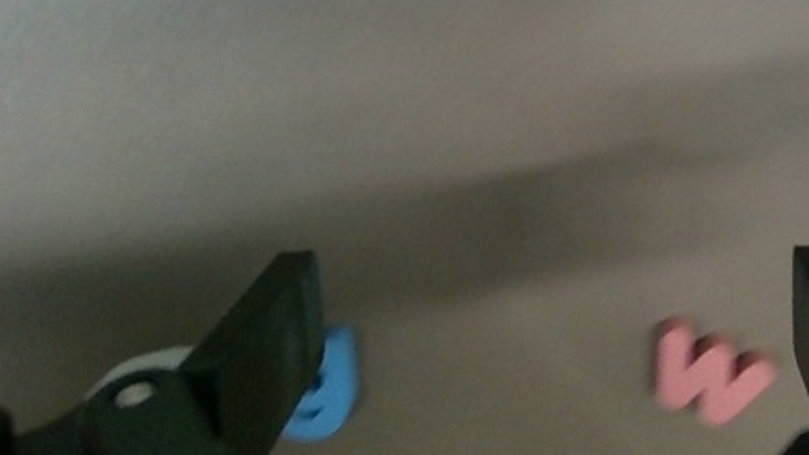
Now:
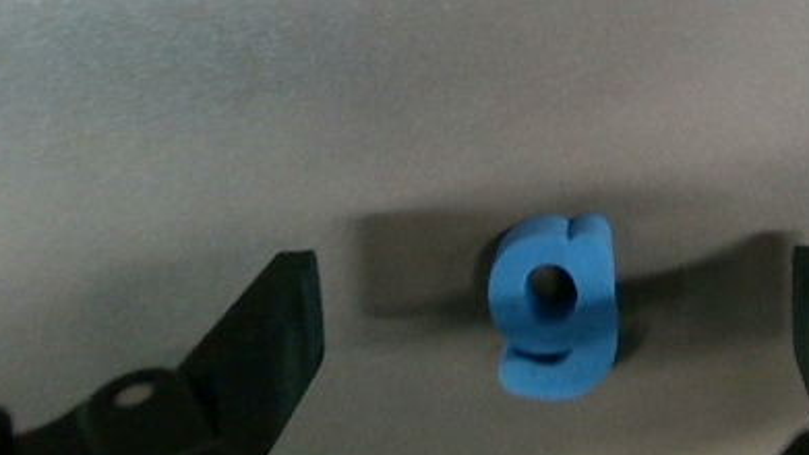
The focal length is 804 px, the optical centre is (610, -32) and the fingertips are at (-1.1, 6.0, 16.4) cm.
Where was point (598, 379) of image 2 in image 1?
[338, 427]
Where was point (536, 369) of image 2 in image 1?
[301, 419]
